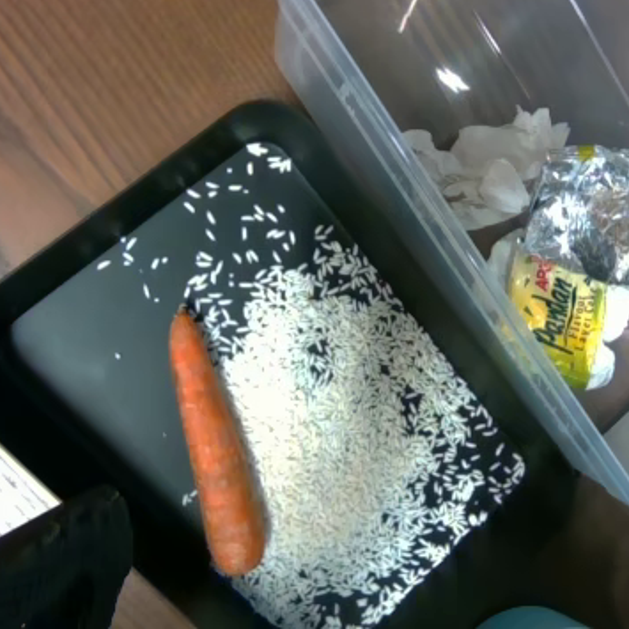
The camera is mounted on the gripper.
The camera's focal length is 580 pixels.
Along where the gripper points, the separation between its tips and the black tray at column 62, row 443 is 14.4 centimeters.
The axial distance from the jaws to the carrot is 14.4 centimeters.
